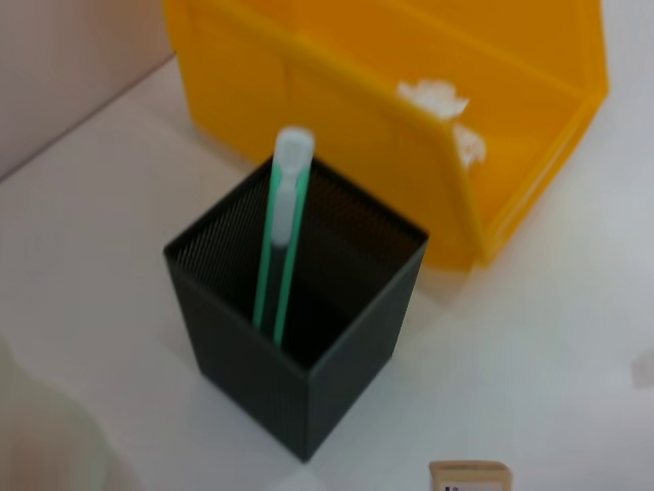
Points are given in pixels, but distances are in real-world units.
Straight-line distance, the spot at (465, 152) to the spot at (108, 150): 21.6 cm.
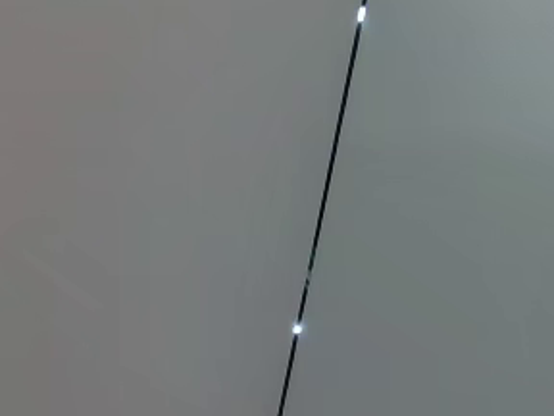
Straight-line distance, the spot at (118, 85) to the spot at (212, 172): 12.2 cm.
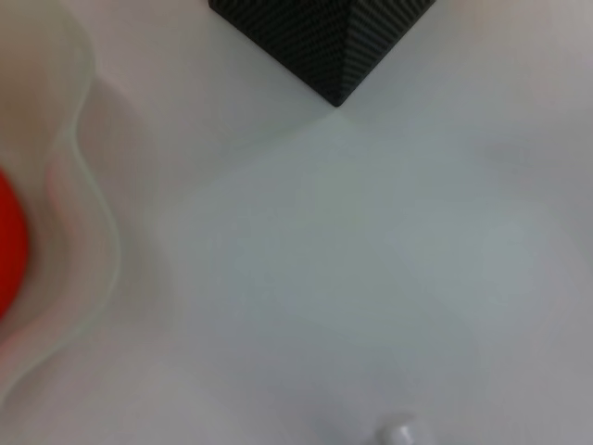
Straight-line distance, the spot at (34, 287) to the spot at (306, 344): 10.0 cm.
